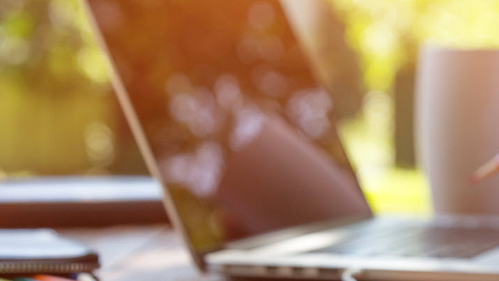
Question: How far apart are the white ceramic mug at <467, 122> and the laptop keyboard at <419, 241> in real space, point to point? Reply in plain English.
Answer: Around 17 centimeters, point to point.

